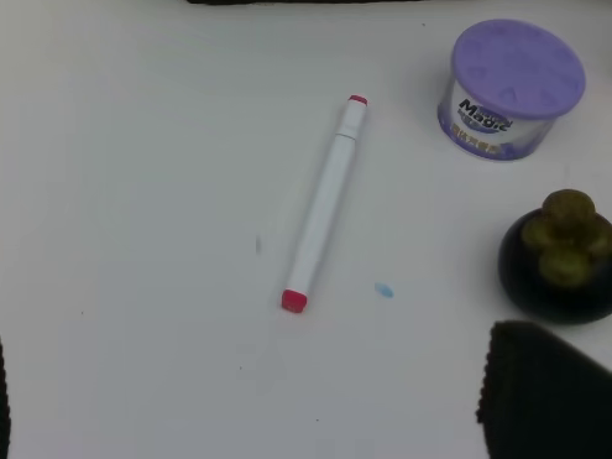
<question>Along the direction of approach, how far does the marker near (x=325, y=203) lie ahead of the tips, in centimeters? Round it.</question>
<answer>39 centimeters</answer>
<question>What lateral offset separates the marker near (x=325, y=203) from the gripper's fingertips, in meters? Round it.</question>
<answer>0.07 meters to the right</answer>
